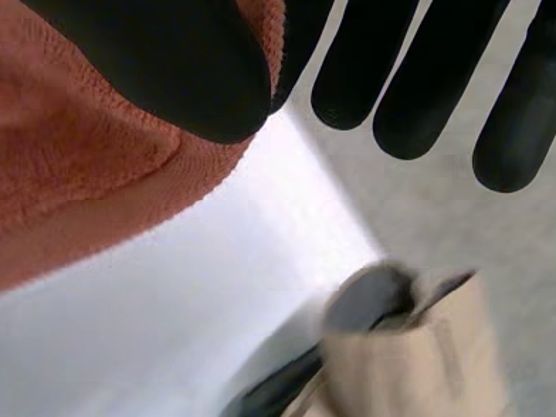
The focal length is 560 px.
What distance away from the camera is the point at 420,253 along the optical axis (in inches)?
29.36

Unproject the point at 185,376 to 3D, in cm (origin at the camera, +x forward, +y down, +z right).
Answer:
(45.8, 13.2, -7.2)

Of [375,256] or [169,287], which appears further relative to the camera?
[375,256]

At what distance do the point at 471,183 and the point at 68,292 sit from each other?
478 mm

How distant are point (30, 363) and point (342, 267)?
1.284 feet

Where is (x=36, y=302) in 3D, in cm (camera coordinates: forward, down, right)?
(40.1, 6.3, -16.3)

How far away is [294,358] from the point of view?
0.553 m

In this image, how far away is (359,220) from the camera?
0.772 m

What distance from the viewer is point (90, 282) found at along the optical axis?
43.6cm

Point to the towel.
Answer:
(14,163)

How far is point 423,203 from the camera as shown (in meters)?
0.722

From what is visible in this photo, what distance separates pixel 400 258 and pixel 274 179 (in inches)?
8.75

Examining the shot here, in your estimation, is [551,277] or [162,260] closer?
[162,260]

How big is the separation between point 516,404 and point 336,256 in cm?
33.0

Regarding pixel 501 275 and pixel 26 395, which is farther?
pixel 501 275

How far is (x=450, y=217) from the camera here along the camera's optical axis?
70.9cm

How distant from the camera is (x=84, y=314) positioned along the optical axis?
0.421 metres

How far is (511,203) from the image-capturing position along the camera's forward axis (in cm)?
66.3
